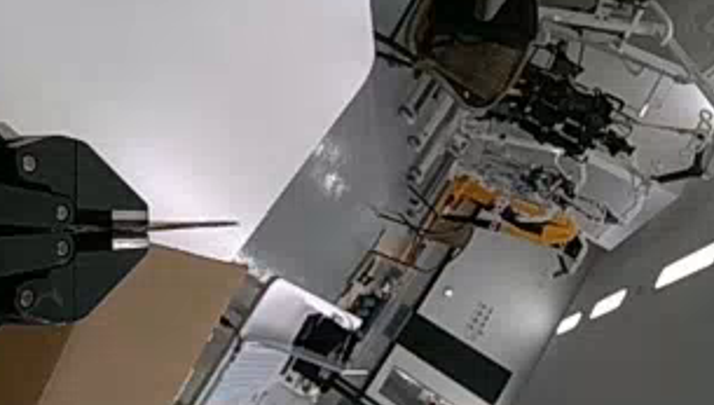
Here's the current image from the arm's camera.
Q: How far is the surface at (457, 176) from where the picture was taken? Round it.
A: 21 feet
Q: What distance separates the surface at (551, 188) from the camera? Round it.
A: 13 feet
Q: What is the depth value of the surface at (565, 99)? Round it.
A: 9 feet
